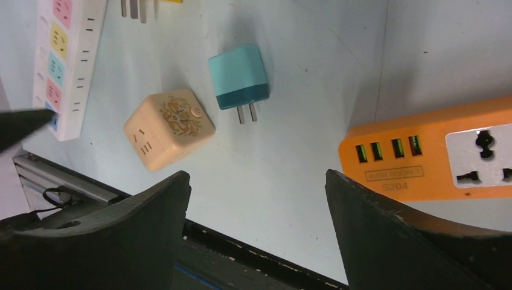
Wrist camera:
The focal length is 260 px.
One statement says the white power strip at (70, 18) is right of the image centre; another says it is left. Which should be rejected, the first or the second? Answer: The first.
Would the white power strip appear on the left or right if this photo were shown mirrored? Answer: Right.
